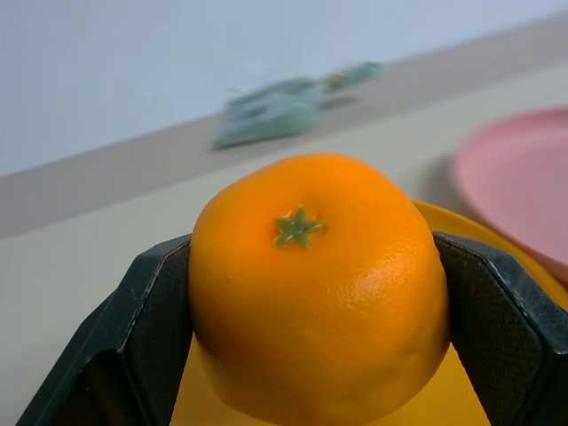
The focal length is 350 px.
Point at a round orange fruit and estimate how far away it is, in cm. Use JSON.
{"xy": [318, 293], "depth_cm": 6.9}
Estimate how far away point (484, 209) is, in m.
0.219
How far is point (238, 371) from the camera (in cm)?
7.5
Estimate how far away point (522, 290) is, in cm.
6.5
